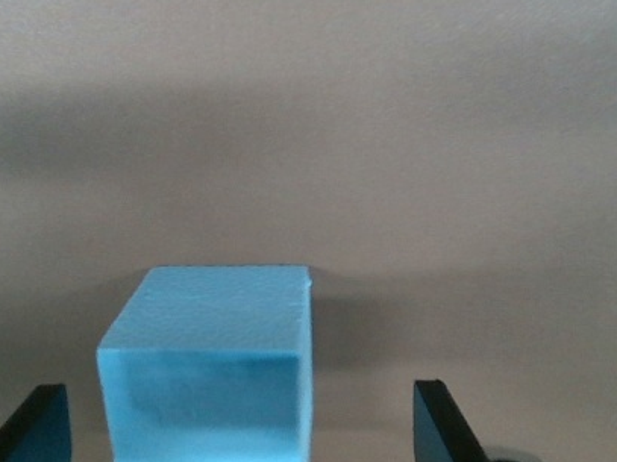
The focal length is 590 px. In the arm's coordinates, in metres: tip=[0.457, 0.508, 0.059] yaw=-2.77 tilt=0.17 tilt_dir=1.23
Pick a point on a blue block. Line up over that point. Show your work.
Blue block: pixel (211, 412)
Where the gripper would land: (242, 394)
Gap right in the picture: about -0.007 m
Gap up in the picture: about -0.002 m
Picture right, in the arm's axes = (cos(yaw), sin(yaw)) = (cos(-2.77), sin(-2.77)) = (-0.932, -0.363)
Picture up, in the arm's axes = (-sin(yaw), cos(yaw)) = (0.363, -0.932)
Move = gap right * picture right + gap up * picture up = -0.007 * (-0.932, -0.363) + (-0.002) * (0.363, -0.932) = (0.006, 0.004) m
Goal = tip + move = (0.457, 0.508) + (0.006, 0.004) = (0.463, 0.512) m
Distance to move = sqrt(0.006^2 + 0.004^2) = 0.007 m
Lined up to begin with (within 0.02 m)? 0.007 < 0.02, so yes
